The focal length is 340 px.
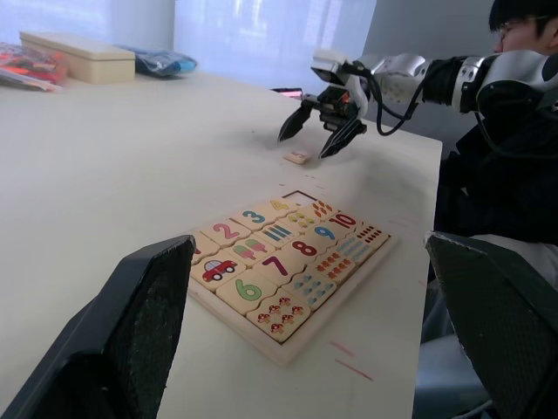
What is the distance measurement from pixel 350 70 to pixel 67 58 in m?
0.538

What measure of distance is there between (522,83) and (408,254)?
24.4 centimetres

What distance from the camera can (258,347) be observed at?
201mm

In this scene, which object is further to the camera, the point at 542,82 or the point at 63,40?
the point at 63,40

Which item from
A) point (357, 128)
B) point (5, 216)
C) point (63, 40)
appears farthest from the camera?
point (63, 40)

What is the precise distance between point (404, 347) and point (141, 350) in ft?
0.671

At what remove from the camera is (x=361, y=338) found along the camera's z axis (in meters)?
0.225

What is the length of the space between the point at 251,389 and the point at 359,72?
40.0 centimetres

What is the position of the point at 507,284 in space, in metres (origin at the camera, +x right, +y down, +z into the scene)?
(0.046, 0.016, 0.069)

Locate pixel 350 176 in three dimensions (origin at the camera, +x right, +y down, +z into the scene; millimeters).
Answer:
(95, -40, 476)

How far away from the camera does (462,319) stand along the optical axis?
83 millimetres

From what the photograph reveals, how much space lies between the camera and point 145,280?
67 mm

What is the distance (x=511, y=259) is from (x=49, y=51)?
0.816 m

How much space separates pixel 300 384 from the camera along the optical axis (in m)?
0.186

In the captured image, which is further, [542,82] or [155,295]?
[542,82]

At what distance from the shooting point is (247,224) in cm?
30.7

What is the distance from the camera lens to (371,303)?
0.257 meters

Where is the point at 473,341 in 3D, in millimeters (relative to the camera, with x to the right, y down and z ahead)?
(44, 32, 79)

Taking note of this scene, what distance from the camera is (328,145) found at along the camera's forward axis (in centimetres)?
48.6

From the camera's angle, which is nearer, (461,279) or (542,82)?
(461,279)

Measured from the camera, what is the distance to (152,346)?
0.069 metres

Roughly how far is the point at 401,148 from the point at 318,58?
11.34 inches

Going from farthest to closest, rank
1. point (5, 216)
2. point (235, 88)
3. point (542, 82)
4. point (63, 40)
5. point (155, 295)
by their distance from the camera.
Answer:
point (235, 88) → point (63, 40) → point (542, 82) → point (5, 216) → point (155, 295)
